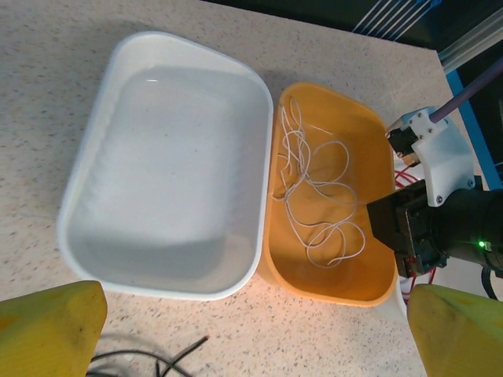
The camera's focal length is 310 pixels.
Input: Find the true width of the white tray. I need it in inches. Leave out the unit.
Output: 6.5
